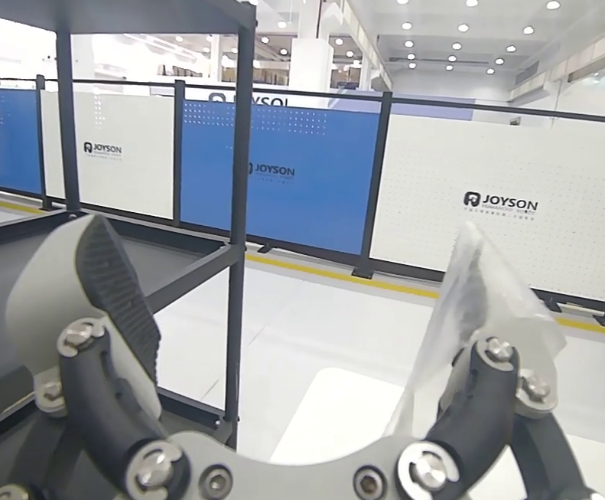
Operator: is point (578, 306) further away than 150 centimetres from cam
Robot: yes
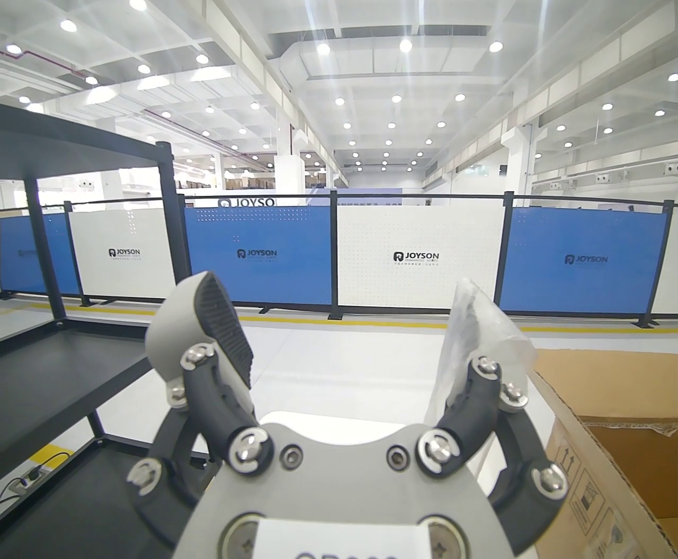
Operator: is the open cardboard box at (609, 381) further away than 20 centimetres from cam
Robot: yes
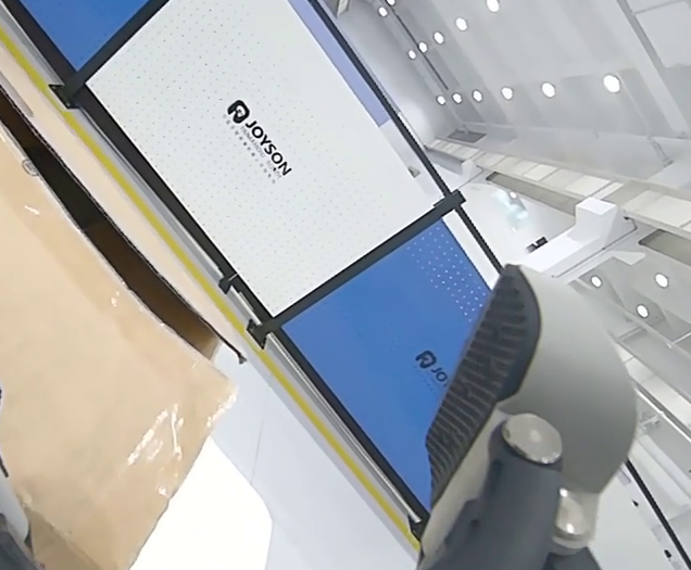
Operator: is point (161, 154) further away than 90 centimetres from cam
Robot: yes
